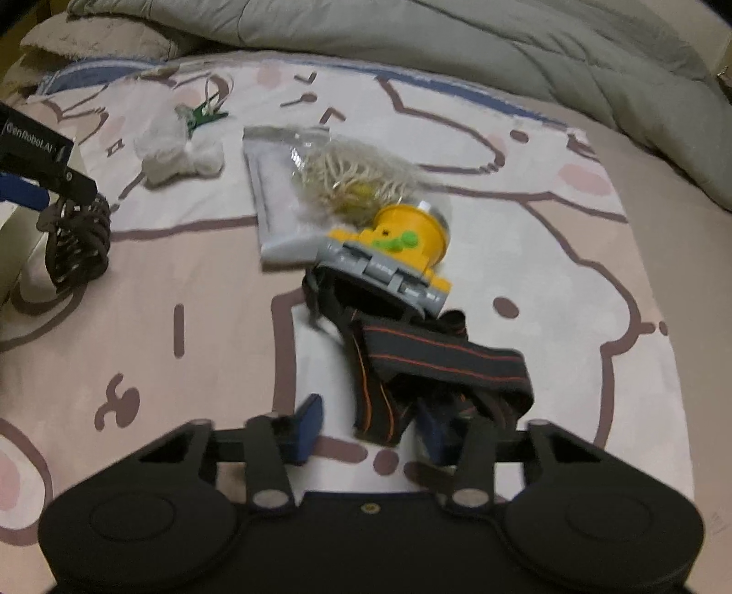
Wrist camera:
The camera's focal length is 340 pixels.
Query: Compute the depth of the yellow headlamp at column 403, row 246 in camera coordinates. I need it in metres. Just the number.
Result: 0.176
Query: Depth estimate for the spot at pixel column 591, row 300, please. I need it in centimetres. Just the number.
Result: 23.6
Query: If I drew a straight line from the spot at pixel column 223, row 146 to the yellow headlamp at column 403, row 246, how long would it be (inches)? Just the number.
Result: 8.5
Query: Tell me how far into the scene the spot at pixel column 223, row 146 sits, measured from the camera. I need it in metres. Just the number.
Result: 0.267
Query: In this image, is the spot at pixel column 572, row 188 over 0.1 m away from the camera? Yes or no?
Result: Yes.
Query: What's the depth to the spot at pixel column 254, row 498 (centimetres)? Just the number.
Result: 5.5
